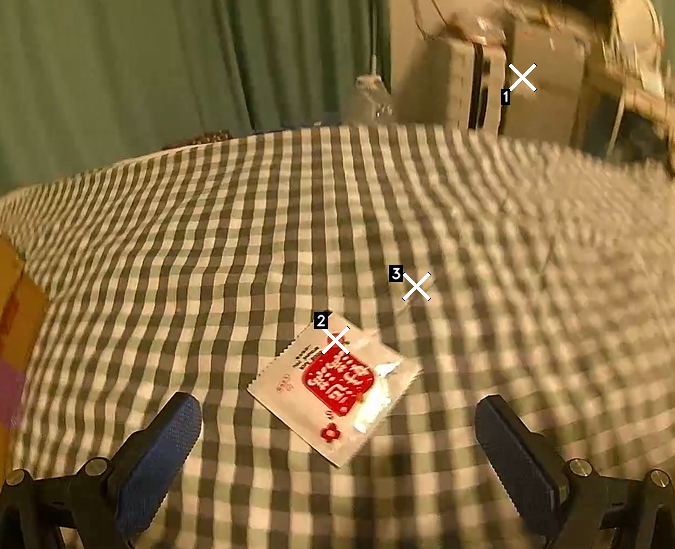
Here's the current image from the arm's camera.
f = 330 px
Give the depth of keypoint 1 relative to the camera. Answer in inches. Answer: 44.4
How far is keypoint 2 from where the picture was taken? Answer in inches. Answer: 6.7
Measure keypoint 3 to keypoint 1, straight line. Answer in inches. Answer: 59.2
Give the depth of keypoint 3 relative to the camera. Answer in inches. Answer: 7.5
